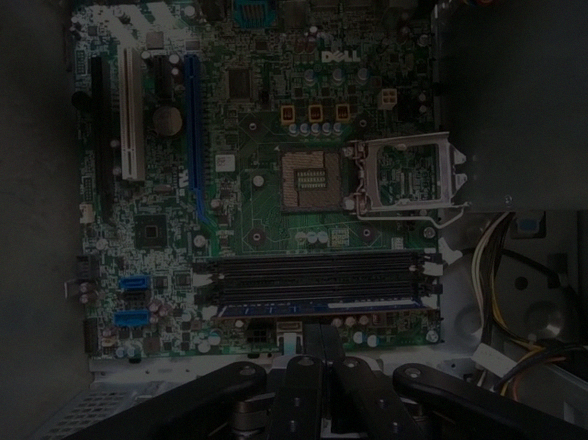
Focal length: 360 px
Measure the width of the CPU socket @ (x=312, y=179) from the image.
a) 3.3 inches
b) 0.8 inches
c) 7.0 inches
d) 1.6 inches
d
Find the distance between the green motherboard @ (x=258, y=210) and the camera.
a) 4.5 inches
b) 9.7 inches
b
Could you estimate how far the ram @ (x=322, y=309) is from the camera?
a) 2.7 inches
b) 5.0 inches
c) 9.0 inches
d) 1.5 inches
c
